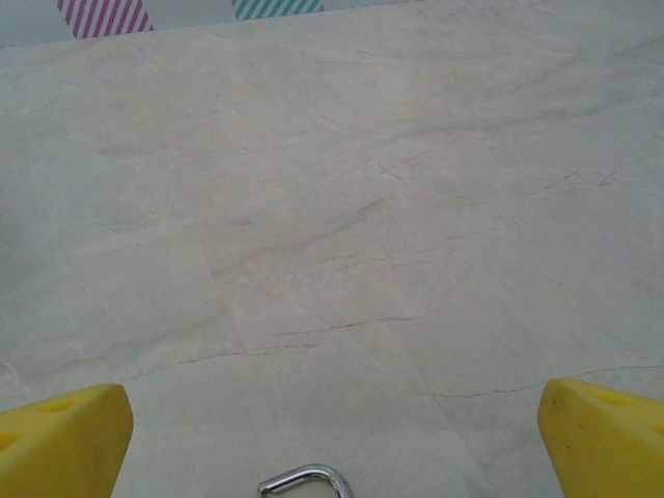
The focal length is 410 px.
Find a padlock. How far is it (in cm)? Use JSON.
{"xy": [304, 477], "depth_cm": 13.9}
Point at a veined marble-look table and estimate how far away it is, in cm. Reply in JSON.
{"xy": [332, 208], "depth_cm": 21.6}
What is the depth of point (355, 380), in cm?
15.8
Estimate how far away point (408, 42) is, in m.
0.32
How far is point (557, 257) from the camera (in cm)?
18.1
